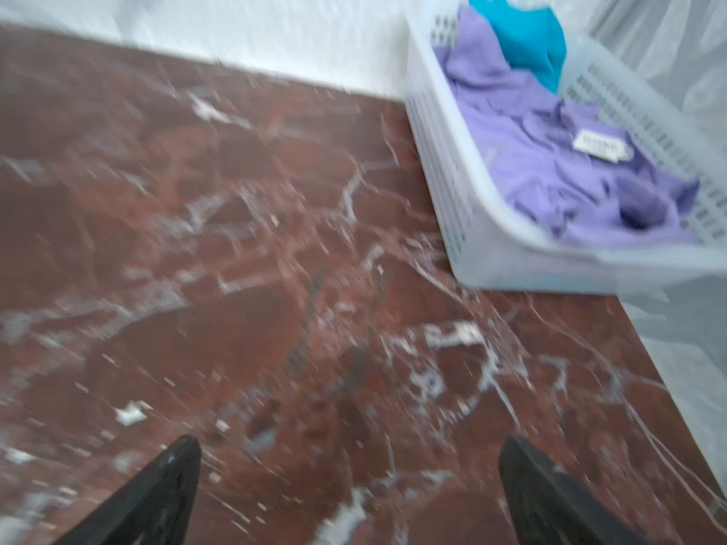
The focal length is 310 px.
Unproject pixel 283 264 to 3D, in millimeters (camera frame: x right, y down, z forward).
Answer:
(-66, -6, 250)

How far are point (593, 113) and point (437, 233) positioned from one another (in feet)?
0.791

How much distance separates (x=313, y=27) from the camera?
0.402 meters

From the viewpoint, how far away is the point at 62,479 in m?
0.150

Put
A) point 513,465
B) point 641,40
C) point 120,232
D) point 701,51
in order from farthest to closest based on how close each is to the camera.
point 641,40 → point 701,51 → point 120,232 → point 513,465

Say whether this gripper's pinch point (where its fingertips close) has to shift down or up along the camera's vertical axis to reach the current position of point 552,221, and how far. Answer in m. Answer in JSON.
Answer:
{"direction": "up", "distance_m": 0.082}

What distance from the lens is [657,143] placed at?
0.317 meters

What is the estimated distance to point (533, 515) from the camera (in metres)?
0.081

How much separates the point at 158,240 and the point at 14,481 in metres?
0.154

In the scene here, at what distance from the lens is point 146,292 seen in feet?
0.694

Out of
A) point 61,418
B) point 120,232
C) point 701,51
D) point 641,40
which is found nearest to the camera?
point 61,418

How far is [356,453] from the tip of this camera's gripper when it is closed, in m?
0.110

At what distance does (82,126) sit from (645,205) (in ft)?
1.477

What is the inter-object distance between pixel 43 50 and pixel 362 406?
494mm

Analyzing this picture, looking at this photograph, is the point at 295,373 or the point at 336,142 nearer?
the point at 295,373

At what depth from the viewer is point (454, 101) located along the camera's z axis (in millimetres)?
234

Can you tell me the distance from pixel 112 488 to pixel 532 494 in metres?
0.197

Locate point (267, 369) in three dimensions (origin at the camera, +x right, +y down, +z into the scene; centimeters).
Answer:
(-6.5, 6.1, 20.4)

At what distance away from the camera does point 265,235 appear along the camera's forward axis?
262mm

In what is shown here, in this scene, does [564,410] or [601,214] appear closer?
[601,214]

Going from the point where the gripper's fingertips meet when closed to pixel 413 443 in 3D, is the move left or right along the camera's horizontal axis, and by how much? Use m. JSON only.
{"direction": "right", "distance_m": 0.038}

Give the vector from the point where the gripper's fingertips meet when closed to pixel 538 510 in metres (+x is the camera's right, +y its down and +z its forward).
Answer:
(0.050, 0.005, -0.015)

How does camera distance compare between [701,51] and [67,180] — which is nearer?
[67,180]

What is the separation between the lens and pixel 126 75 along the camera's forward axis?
1.101 feet

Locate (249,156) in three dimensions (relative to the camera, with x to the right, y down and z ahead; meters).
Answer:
(-0.117, -0.111, 0.309)

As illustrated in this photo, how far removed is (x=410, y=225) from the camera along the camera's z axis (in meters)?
0.308

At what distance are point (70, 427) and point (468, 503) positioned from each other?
0.771 ft
